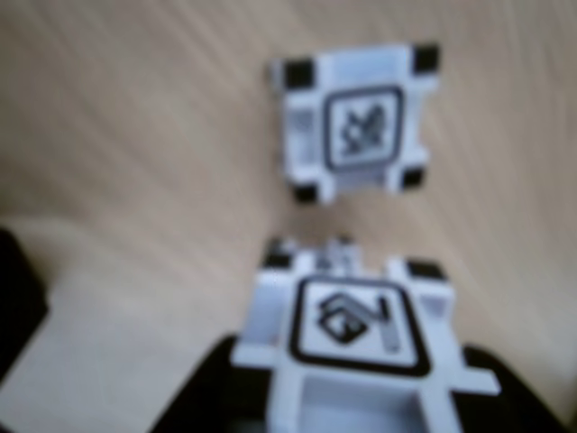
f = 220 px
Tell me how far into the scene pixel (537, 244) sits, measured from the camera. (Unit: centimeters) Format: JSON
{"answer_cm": 14.2}
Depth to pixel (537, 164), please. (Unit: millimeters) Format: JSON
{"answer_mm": 125}
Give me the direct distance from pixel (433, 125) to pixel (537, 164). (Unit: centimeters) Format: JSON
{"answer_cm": 6.6}
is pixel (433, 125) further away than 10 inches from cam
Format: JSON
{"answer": false}
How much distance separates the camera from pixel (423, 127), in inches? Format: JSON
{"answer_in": 4.9}
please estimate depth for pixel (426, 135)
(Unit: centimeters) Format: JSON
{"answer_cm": 12.6}
